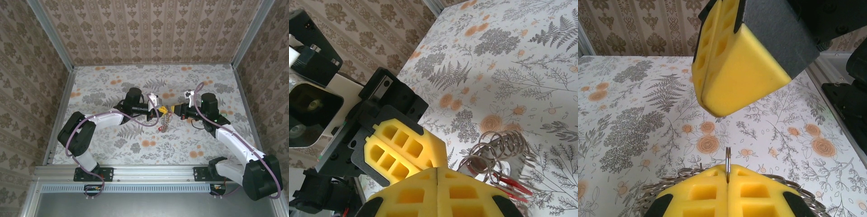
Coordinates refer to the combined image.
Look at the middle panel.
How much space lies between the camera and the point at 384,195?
0.211ft

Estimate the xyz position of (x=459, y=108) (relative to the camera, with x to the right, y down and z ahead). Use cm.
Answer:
(5.5, 0.2, 39.1)

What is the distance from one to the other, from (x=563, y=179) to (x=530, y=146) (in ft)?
0.184

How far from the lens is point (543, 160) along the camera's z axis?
9.33 inches

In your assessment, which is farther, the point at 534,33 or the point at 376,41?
the point at 376,41

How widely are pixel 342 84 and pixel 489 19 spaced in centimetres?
48.0

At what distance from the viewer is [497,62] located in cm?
38.5

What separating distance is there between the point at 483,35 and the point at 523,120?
0.930 feet

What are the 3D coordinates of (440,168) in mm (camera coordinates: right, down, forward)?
(3, 29, 86)

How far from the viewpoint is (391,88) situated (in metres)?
0.169

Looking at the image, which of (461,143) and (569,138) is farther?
(461,143)

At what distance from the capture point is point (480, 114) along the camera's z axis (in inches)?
13.57

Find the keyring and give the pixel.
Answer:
[497, 147]

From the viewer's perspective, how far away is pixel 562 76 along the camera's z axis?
27.6cm

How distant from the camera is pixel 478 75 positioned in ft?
1.328

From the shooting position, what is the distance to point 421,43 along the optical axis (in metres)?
0.726

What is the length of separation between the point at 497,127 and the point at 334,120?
0.252 meters

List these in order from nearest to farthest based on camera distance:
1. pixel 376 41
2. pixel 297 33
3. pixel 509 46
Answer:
pixel 297 33, pixel 509 46, pixel 376 41
